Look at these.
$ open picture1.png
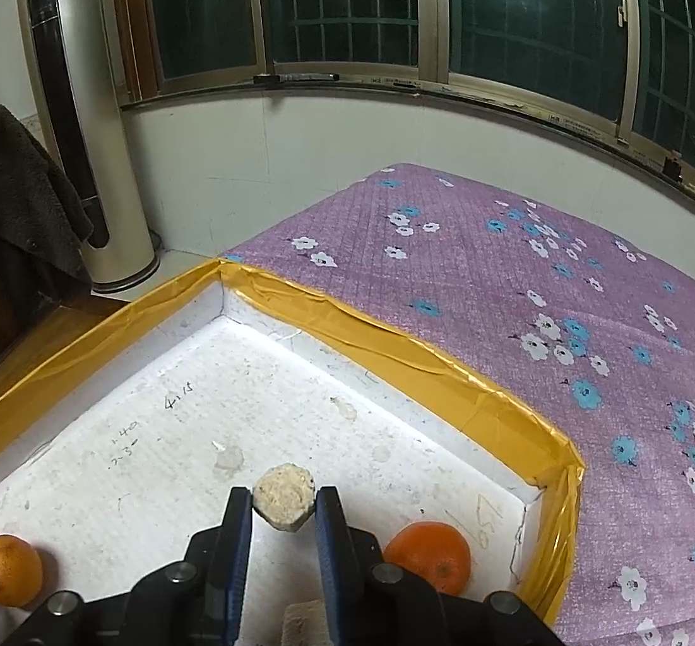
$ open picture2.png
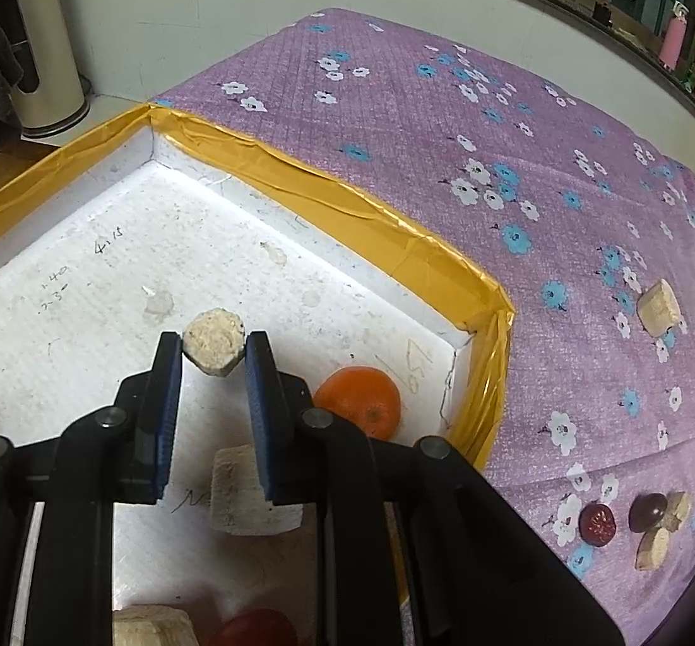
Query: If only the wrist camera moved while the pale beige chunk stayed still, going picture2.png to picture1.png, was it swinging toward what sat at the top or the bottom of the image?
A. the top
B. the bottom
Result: A. the top
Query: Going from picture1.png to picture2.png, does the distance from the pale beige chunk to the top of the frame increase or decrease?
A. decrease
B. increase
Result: A. decrease
